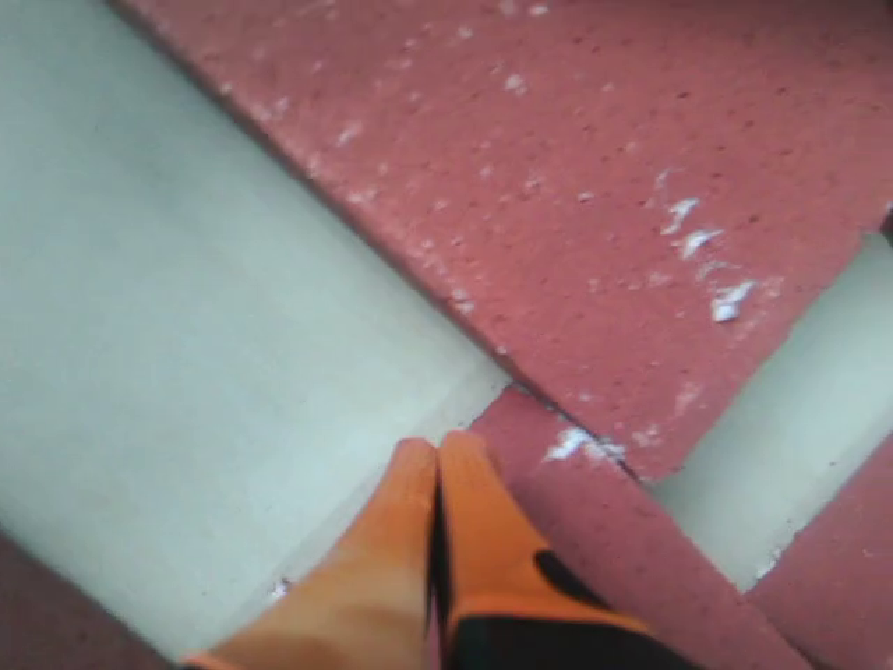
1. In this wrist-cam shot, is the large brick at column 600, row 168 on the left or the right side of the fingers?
right
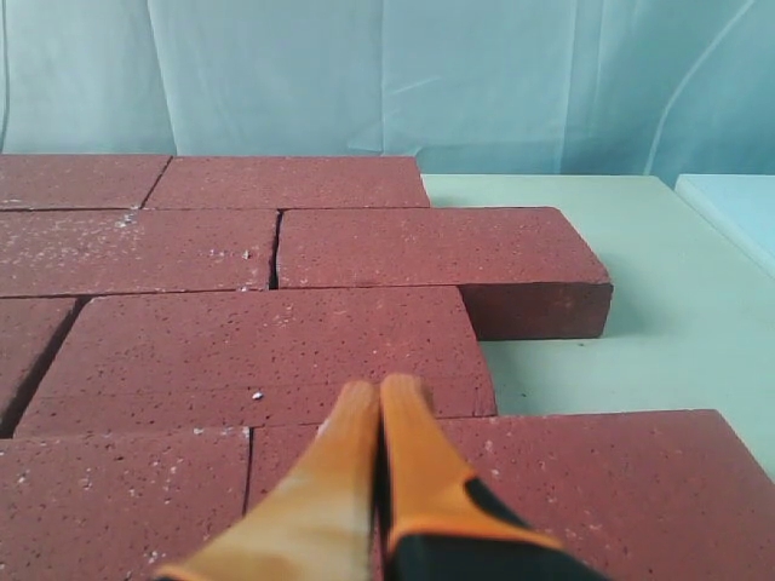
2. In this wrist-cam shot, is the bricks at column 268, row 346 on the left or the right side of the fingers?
left
